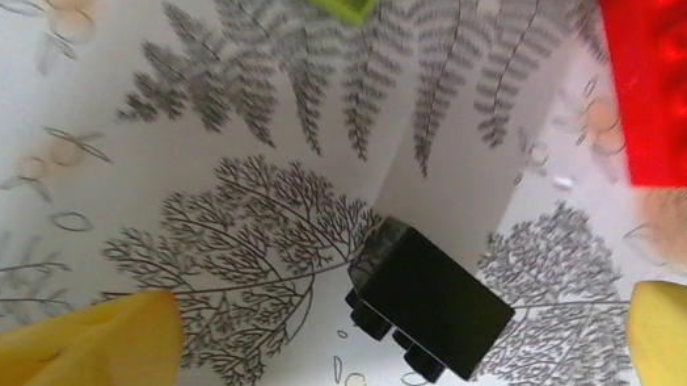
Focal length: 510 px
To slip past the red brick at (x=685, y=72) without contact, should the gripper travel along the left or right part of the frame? left
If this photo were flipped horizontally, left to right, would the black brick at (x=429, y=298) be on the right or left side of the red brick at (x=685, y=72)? right
